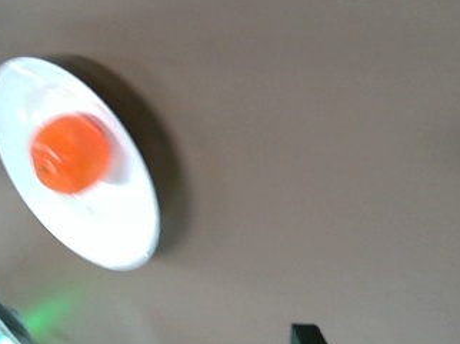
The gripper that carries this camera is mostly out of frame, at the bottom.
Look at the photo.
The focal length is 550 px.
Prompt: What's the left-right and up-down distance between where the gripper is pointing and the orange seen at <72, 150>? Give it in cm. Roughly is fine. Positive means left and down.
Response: (7, -1)

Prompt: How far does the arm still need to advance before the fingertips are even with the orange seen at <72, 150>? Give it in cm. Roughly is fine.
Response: 31

